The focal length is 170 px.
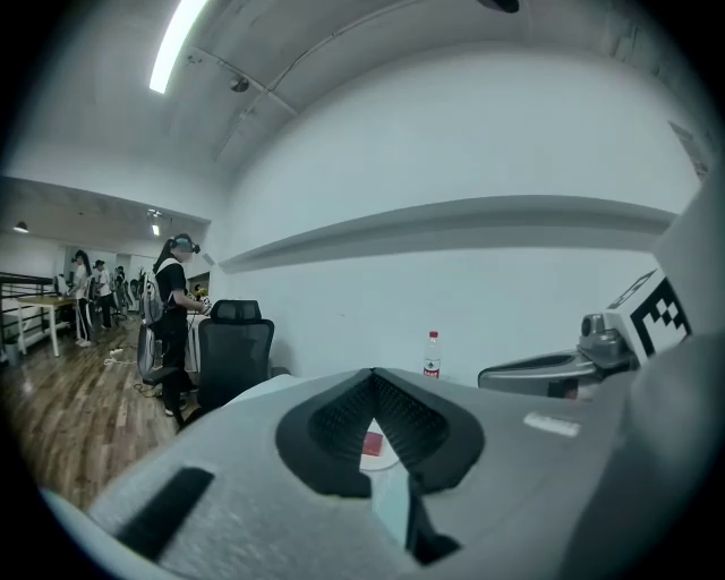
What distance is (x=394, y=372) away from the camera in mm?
100

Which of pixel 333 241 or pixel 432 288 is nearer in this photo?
pixel 432 288

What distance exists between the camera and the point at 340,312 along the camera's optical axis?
1.03 meters

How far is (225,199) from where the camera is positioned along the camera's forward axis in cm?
214.3

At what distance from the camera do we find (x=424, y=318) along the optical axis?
0.77 metres

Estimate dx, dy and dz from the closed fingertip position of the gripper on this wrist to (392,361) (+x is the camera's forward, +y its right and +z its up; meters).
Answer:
(0.726, 0.134, -0.326)

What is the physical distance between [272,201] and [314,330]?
1188 millimetres

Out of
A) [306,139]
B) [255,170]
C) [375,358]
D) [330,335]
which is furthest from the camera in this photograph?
[255,170]

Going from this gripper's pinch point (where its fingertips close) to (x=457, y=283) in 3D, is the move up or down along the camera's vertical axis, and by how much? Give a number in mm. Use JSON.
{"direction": "up", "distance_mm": 75}

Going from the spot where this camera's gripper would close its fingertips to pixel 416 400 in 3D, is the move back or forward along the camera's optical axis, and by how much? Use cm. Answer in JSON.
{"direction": "back", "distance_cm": 4.0}

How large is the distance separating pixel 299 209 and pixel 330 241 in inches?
12.82

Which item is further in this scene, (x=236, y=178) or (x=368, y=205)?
(x=236, y=178)

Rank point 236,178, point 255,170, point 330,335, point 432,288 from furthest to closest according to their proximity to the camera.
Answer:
1. point 236,178
2. point 255,170
3. point 330,335
4. point 432,288

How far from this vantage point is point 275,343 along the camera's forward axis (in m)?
1.39

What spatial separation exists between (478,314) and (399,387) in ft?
2.43

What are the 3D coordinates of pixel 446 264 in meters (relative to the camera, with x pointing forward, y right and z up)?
(0.735, 0.375, 0.110)

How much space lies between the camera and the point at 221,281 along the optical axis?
2.22m

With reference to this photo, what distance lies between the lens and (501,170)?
48.2 centimetres

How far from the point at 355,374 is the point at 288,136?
7.446ft

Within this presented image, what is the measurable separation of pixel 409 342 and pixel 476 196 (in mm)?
700

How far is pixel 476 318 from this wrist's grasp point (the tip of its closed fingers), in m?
0.72

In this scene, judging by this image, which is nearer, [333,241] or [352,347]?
[352,347]

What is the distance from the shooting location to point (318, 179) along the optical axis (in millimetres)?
1009

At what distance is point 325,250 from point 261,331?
0.73 metres

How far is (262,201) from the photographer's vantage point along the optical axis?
1.44 m

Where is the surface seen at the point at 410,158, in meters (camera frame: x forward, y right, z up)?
(0.685, 0.218, 0.624)

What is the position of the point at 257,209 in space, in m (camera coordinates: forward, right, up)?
(1.479, -1.087, 0.809)
